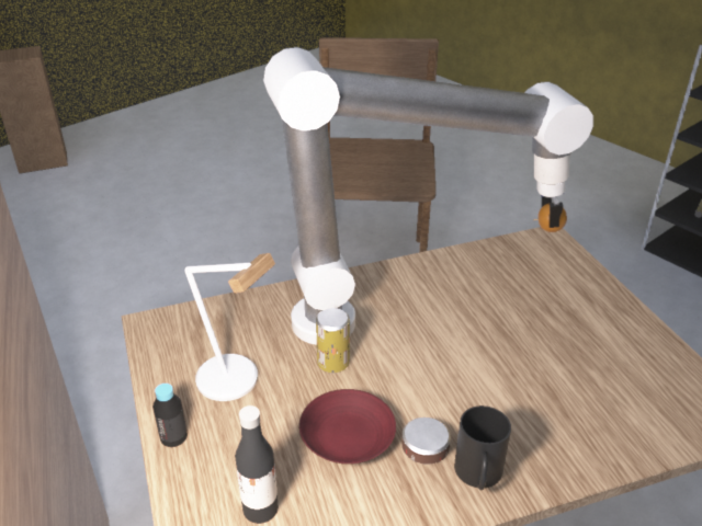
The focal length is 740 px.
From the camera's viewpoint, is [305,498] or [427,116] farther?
[427,116]

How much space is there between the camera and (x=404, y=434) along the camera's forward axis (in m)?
1.309

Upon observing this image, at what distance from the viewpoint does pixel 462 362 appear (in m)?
1.506

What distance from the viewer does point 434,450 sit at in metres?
1.280

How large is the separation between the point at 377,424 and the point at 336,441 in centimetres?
8.4

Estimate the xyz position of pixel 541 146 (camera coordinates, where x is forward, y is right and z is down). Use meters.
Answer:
(1.482, 0.378, -0.233)

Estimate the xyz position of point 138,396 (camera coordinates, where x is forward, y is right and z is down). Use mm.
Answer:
(1424, -416, 261)

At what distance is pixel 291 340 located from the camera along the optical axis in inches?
61.27

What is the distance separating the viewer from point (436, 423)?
1.329 meters

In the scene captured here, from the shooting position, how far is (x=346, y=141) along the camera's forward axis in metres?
2.810

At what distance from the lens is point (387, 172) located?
2.618 meters

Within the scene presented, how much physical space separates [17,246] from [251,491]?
68.5cm

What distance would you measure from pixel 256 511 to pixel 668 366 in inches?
34.32

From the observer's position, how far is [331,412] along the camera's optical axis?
1382 mm

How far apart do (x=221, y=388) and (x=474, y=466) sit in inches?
19.78

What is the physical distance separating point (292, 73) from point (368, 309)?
618 millimetres

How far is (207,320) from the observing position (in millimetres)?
1385

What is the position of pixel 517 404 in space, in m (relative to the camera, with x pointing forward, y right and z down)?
(1.413, 0.316, 0.270)

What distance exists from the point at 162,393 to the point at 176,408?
38 millimetres
